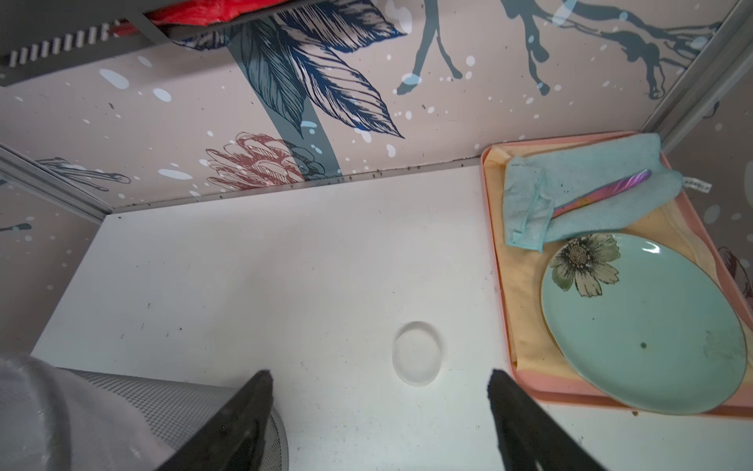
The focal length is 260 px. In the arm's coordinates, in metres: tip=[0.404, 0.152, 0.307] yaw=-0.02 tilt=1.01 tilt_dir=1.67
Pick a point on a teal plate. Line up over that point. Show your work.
Teal plate: pixel (644, 324)
Spot straight below the gripper: (420, 395)
Gap right in the image ≈ 0.276 m
Gap up in the image ≈ 0.071 m
Image right, in the arm's axes = (cos(yaw), sin(yaw)) = (cos(-0.02), sin(-0.02)) = (1.000, -0.020)
Image up, in the arm's axes = (-sin(yaw), cos(yaw)) = (0.020, 1.000)
Move = gap right * image right + gap up * image up = 0.276 * (1.000, -0.020) + 0.071 * (0.020, 1.000) = (0.277, 0.065) m
New position = tip + move = (0.404, 0.152) + (0.277, 0.065) = (0.681, 0.217) m
Distance to move = sqrt(0.277^2 + 0.065^2) = 0.285 m
Lined up to begin with (within 0.02 m)? 0.285 >= 0.02, so no
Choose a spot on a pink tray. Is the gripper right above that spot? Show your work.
Pink tray: pixel (547, 388)
Spot straight below the gripper: (420, 395)
Gap right in the image ≈ 0.153 m
Gap up in the image ≈ 0.008 m
Image right, in the arm's axes = (cos(yaw), sin(yaw)) = (cos(-0.02), sin(-0.02)) = (1.000, -0.020)
Image up, in the arm's axes = (-sin(yaw), cos(yaw)) = (0.020, 1.000)
Move = gap right * image right + gap up * image up = 0.153 * (1.000, -0.020) + 0.008 * (0.020, 1.000) = (0.153, 0.005) m
New position = tip + move = (0.404, 0.152) + (0.153, 0.005) = (0.557, 0.157) m
Distance to move = sqrt(0.153^2 + 0.005^2) = 0.153 m
Lined up (within 0.02 m)? 0.153 >= 0.02, so no
